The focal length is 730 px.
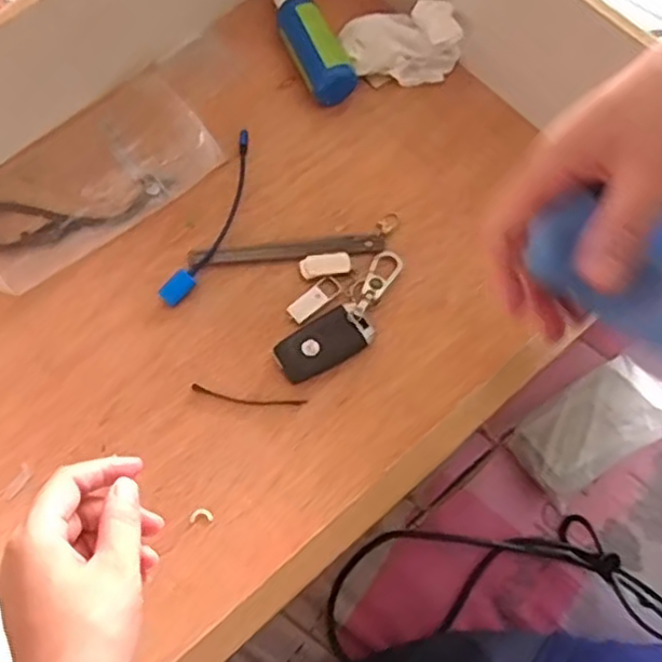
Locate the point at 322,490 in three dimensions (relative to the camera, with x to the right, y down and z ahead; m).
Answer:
(-0.007, 0.108, 0.491)

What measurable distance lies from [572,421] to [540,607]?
132 mm

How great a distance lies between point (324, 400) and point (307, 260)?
0.105 m

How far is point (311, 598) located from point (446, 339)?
20.8cm

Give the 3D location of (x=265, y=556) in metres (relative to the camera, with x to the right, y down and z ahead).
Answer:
(-0.044, 0.149, 0.472)

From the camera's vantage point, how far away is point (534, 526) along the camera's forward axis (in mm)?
541

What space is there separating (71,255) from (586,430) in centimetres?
39.8

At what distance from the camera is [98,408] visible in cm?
51.1

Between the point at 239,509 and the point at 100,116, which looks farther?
the point at 100,116

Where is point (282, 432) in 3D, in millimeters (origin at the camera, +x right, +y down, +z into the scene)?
(-36, 73, 516)

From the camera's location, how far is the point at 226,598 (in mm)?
463

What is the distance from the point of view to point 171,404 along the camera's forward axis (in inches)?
20.20

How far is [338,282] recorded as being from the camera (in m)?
0.550

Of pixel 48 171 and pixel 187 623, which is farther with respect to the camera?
pixel 48 171

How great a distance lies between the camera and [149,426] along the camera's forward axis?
0.508m

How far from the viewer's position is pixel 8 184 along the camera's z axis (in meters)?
0.554

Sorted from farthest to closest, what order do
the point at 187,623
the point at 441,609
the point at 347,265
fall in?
the point at 347,265
the point at 441,609
the point at 187,623

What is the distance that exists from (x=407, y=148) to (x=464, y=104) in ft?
0.239

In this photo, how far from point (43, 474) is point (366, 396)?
9.26 inches

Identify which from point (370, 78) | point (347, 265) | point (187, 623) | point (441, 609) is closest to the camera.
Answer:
point (187, 623)

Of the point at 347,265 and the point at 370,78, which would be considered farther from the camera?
the point at 370,78

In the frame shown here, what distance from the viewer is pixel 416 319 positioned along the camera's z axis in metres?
0.547

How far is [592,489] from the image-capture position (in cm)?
55.6
